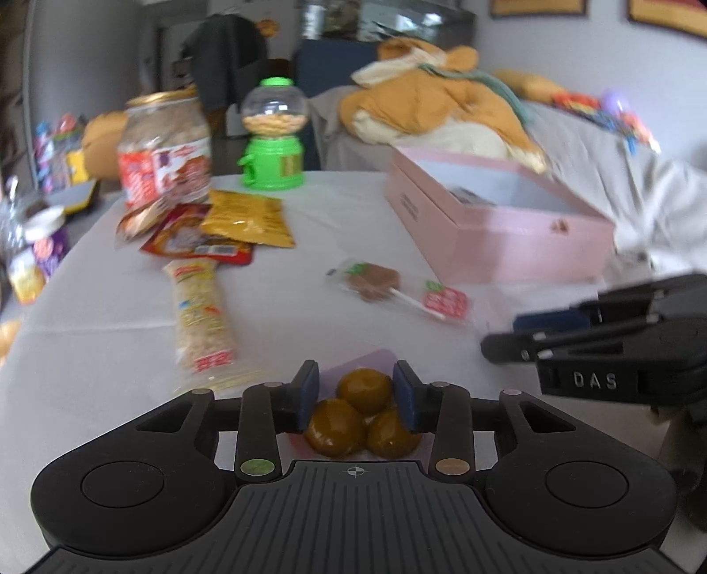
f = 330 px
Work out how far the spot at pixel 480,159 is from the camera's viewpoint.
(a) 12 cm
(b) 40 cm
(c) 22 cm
(b)

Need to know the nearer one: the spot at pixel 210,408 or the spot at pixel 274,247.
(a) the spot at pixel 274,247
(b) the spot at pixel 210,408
(b)

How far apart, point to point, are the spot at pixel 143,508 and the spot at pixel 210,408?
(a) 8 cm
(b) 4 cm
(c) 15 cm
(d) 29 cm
(b)

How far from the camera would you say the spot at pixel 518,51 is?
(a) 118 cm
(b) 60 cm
(a)

